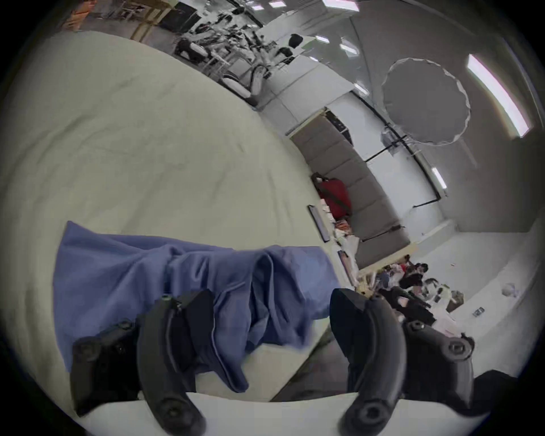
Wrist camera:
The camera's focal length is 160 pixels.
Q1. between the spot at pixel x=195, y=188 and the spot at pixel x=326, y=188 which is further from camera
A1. spot at pixel x=326, y=188

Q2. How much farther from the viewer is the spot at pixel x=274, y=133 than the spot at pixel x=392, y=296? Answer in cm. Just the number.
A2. 68.9

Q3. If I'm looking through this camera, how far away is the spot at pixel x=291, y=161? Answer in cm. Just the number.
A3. 79.9

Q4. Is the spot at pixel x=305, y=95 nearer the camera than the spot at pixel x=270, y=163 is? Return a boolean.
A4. False

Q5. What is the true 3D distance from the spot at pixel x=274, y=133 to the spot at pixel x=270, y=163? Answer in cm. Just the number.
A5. 50.3

